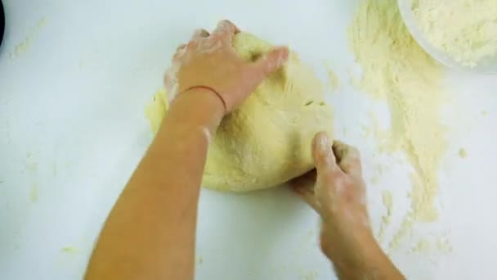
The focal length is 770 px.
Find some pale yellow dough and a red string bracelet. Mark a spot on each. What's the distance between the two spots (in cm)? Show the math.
Pale yellow dough: at (264, 126), depth ≈ 118.2 cm
Red string bracelet: at (212, 90), depth ≈ 109.4 cm
Gap across the image ≈ 9.1 cm
Depth gap = 118.2 − 109.4 = 8.8 cm
Total distance = √(gap across the image² + depth gap²) = √(9.1² + 8.8²) = 12.7 cm
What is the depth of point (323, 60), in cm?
135.9
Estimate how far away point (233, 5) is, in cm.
138.3
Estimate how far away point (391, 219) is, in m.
1.287
